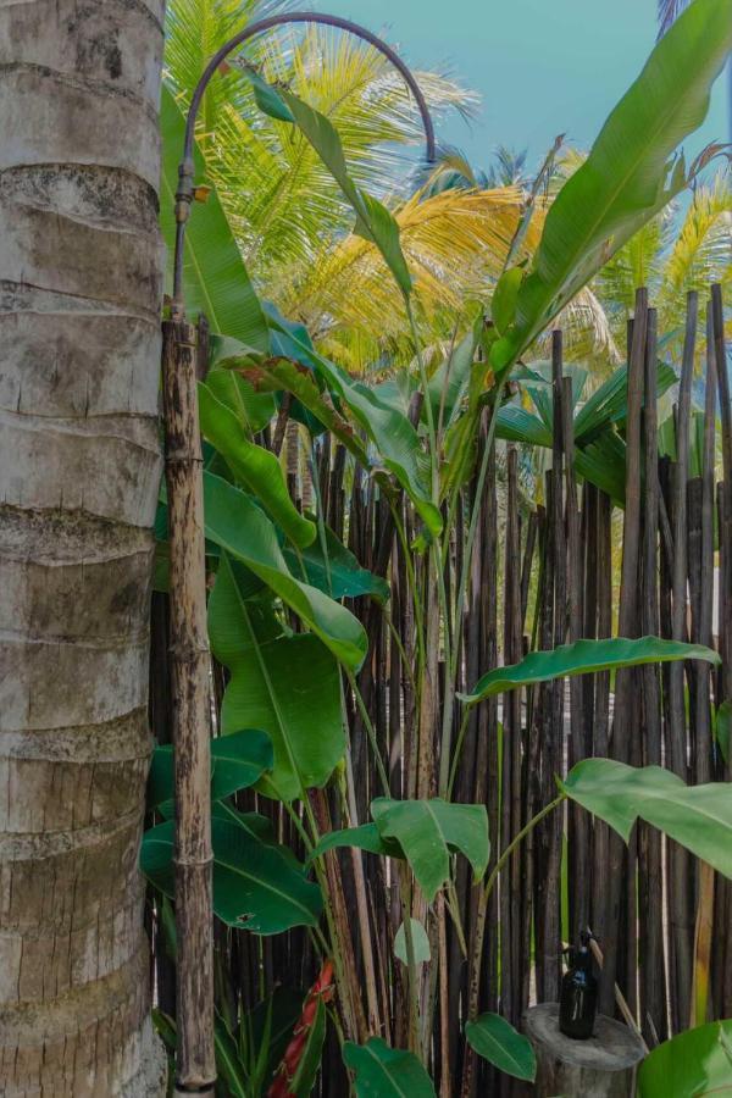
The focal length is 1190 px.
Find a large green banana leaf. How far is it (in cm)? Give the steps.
Location: (206, 245)
Edge pixels: (162, 87), (258, 350)
Apparent span = √((258 - 162)² + (350 - 87)²) = 280 px
Physical span ≈ 63.2 cm
Depth = focal length · physical span / apparent span = 1190 · 63.2 / 280 = 268.6 cm
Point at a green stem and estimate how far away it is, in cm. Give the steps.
Location: (461, 608)
Edge pixels: (439, 787), (498, 392)
Apparent span = √((498 - 439)² + (787 - 392)²) = 399 px
Physical span ≈ 90.7 cm
Depth = focal length · physical span / apparent span = 1190 · 90.7 / 399 = 270.5 cm
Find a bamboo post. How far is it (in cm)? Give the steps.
Location: (653, 714)
Edge pixels: (648, 1036), (653, 309)
Apparent span = √((653 - 648)² + (1036 - 309)²) = 727 px
Physical span ≈ 170.2 cm
Depth = focal length · physical span / apparent span = 1190 · 170.2 / 727 = 278.6 cm
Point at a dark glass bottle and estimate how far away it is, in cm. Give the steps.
Location: (578, 994)
Edge pixels: (576, 1040), (583, 932)
Apparent span = √((583 - 576)² + (1040 - 932)²) = 108 px
Physical span ≈ 22.6 cm
Depth = focal length · physical span / apparent span = 1190 · 22.6 / 108 = 249.0 cm
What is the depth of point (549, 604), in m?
2.90
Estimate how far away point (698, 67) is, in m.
2.29
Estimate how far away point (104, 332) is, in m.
1.89
